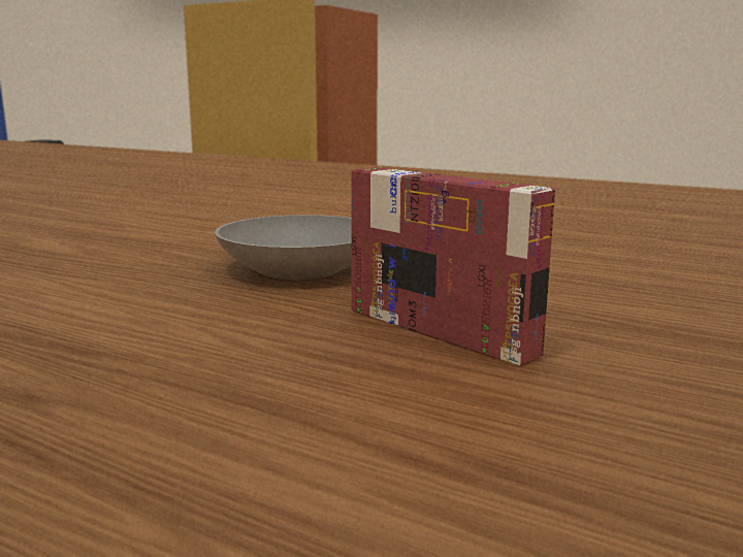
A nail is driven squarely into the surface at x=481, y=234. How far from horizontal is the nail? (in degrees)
0 deg
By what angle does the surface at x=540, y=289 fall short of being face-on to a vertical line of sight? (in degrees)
90 deg
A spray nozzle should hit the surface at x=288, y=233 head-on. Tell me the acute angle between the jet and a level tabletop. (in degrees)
43 deg
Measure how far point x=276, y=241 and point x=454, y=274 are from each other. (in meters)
0.16 meters
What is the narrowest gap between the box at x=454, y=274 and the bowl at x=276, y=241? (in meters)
0.03 meters
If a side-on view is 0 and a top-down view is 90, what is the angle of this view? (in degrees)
15 deg
